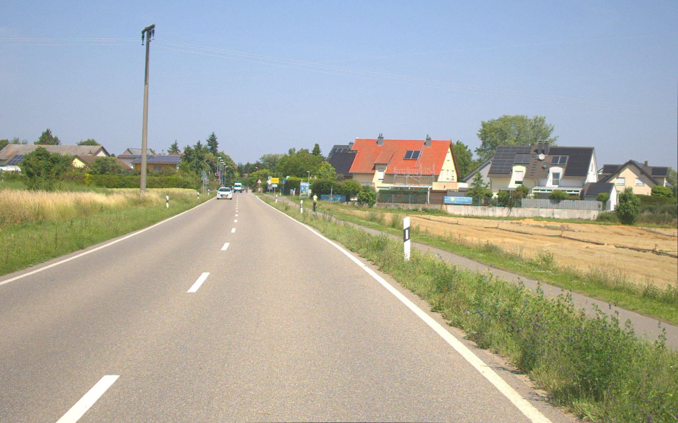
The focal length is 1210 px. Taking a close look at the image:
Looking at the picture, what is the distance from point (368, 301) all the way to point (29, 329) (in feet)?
17.6

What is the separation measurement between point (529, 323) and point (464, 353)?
0.98m

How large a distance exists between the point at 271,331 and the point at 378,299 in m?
4.25

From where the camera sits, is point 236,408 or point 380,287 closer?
point 236,408

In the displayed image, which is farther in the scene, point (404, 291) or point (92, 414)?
point (404, 291)

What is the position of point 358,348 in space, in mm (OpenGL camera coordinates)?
(212, -1353, -11623)

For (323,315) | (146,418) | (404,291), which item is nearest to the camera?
(146,418)

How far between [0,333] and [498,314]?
536 centimetres

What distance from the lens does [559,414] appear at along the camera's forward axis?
27.0ft

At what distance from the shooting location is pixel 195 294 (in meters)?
17.2

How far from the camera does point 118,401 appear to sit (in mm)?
8569

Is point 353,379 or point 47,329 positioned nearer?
point 353,379

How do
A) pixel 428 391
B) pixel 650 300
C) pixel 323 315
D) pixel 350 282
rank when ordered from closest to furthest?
pixel 428 391 → pixel 323 315 → pixel 350 282 → pixel 650 300

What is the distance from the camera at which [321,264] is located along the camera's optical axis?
24278mm

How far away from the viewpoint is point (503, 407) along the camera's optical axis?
336 inches

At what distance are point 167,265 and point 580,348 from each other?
15.5 m

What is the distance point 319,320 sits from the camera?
46.6 ft

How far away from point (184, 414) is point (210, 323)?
5.40m

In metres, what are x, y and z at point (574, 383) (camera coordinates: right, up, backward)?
(1.80, -1.33, -9.17)

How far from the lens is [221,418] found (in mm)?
8065

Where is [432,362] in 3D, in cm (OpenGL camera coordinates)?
(85, -138, -1081)

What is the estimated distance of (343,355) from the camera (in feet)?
36.9

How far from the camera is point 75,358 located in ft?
35.1
